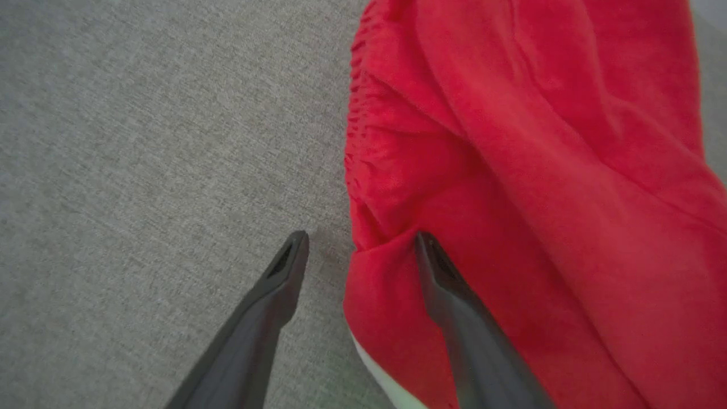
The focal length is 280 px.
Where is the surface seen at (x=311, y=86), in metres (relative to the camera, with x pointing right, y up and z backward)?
(-0.022, 0.050, -0.120)

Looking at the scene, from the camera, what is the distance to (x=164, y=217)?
0.107m

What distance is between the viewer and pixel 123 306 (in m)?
0.104

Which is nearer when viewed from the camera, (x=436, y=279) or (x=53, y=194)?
(x=436, y=279)

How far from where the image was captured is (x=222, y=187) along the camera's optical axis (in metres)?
0.110

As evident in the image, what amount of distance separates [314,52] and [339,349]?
12.5 centimetres

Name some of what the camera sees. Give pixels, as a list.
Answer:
- garment (511, 171)

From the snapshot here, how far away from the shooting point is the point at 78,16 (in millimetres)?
115

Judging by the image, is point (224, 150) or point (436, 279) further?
point (224, 150)

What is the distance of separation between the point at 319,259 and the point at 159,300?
0.062 m

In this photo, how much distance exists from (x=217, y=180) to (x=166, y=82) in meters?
0.048

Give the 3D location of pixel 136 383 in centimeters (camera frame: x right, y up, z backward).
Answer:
(-8.7, -7.0, -10.3)

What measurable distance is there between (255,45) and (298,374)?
13.7 centimetres

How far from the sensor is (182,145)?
0.111 meters

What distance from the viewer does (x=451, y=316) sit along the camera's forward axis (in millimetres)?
73

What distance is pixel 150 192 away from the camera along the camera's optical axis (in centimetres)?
10.7

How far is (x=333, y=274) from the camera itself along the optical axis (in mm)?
109
